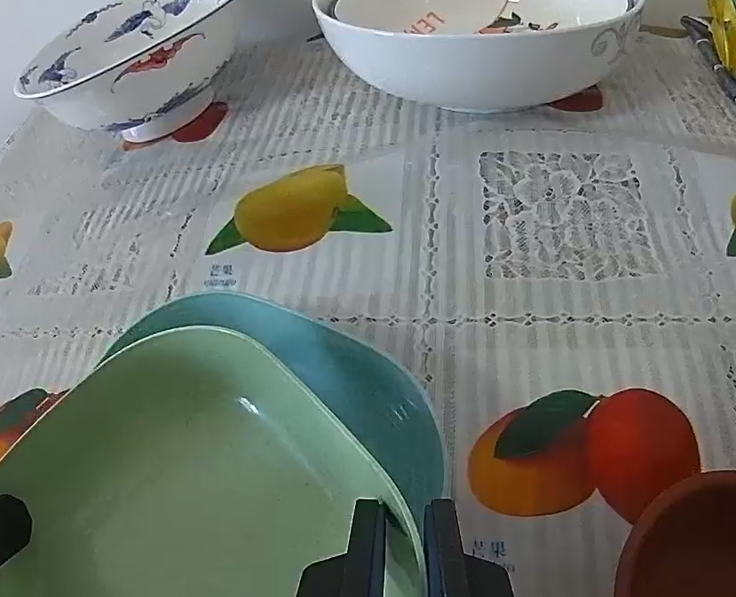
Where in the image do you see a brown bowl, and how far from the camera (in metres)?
[721,572], 0.126 metres

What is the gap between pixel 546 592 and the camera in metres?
0.146

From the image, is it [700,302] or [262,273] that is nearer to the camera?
[700,302]

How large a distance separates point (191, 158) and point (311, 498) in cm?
25.3

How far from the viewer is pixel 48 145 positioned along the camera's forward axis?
15.81 inches

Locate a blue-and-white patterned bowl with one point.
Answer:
(135, 49)

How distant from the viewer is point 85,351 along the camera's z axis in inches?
9.64

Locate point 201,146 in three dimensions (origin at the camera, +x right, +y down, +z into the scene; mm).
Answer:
(-108, -100, 335)

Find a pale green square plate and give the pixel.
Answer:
[179, 483]

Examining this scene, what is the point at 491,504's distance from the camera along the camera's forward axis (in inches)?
6.58

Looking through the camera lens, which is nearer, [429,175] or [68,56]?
[429,175]

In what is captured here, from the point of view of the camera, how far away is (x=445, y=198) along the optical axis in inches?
10.06

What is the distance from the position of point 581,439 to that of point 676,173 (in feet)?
0.512

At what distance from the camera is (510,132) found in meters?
0.272

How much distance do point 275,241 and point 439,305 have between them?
0.283 feet

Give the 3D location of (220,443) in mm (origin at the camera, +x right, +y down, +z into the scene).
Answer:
(-47, 44, 163)

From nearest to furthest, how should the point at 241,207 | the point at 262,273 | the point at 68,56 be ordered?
1. the point at 262,273
2. the point at 241,207
3. the point at 68,56

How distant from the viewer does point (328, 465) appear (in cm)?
14.5

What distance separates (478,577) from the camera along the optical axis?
85mm

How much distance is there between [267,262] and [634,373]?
0.166 meters

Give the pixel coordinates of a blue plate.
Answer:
(339, 368)
